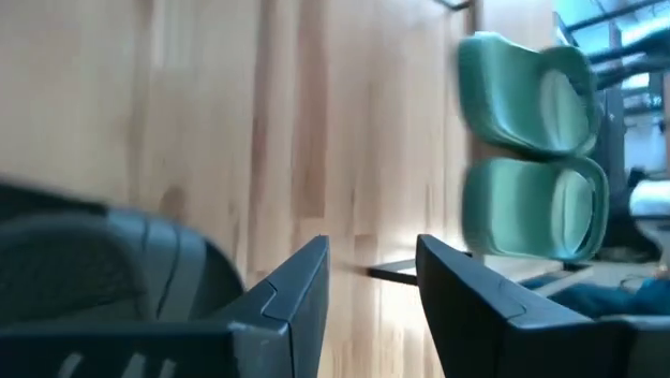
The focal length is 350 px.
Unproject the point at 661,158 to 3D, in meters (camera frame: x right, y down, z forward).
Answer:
(2.265, -0.212, 2.335)

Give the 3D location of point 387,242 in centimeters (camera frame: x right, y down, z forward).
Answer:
(6.7, 6.7, 43.8)

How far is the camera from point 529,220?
313mm

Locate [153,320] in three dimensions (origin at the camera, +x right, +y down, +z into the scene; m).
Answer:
(-0.099, 0.072, 0.190)

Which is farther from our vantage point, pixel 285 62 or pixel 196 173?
pixel 285 62

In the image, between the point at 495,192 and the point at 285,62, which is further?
the point at 285,62

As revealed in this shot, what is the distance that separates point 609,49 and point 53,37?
3.768 meters

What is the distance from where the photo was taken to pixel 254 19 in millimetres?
333

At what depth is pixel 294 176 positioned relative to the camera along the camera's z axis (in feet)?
1.159

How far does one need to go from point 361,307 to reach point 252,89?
266 millimetres

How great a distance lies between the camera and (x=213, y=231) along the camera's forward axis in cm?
29.7

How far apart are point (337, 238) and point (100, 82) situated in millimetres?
254

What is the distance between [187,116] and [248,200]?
0.088m

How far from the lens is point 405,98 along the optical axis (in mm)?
476

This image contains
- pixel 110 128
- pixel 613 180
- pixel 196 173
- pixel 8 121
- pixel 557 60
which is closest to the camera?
pixel 8 121

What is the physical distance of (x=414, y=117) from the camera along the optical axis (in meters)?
0.487

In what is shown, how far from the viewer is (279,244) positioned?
0.337m

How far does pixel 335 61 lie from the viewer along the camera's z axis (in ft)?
1.296

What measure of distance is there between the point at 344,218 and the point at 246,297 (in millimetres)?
329

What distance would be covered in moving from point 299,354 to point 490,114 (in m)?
0.237

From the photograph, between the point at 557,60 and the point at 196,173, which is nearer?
the point at 196,173

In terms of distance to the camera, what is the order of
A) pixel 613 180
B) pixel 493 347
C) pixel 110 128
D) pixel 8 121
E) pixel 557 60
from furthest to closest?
pixel 613 180, pixel 557 60, pixel 110 128, pixel 8 121, pixel 493 347

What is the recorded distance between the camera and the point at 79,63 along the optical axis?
24.3cm
